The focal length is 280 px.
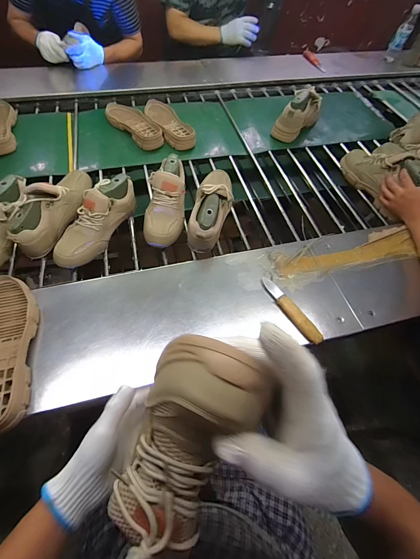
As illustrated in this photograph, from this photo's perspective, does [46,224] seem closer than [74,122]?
Yes

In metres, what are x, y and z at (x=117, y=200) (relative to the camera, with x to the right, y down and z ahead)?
(-0.223, -0.193, 0.634)

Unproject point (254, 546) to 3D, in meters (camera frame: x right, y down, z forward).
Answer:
(0.057, 0.356, 0.423)

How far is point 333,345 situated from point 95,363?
109.9cm

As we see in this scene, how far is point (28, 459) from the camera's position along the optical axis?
0.99m

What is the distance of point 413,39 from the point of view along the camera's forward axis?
1.22 meters

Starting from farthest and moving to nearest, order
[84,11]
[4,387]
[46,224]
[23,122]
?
[84,11]
[23,122]
[46,224]
[4,387]

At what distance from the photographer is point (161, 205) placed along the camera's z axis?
2.181 feet

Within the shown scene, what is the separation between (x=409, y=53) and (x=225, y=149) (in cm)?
111.3

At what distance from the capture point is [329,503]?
25.8 cm

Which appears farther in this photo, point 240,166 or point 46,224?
point 240,166

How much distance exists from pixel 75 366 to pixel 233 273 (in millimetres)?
363

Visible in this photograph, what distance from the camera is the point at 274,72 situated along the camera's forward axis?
4.356ft

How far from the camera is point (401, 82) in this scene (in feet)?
4.22

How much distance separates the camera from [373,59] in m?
1.32

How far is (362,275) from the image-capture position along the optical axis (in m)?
0.67

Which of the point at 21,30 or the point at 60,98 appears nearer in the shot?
the point at 60,98

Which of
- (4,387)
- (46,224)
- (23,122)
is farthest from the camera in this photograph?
(23,122)

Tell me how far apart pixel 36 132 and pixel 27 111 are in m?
0.13

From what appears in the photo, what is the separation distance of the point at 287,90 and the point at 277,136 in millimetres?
393

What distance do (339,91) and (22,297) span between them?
1.42m

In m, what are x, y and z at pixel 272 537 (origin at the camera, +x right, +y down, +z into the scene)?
(0.096, 0.406, 0.501)
